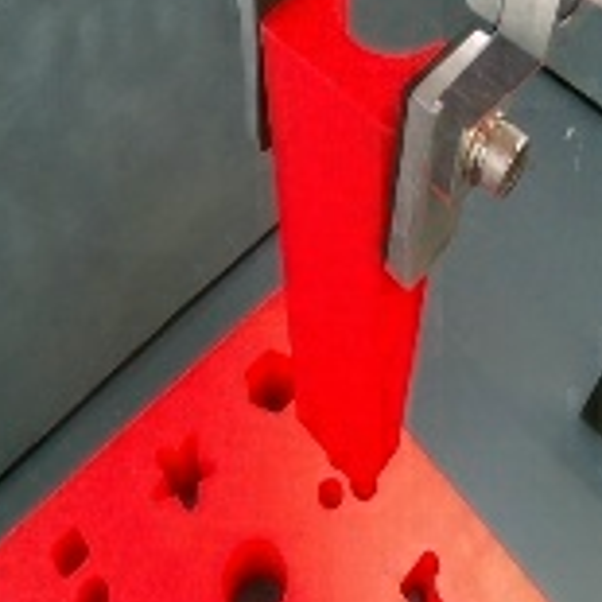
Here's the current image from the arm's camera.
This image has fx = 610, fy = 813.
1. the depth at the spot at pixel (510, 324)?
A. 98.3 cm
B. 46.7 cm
B. 46.7 cm
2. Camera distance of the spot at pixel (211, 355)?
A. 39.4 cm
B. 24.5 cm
A. 39.4 cm
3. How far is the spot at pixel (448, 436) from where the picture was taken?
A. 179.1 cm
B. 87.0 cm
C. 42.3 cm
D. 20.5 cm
C. 42.3 cm
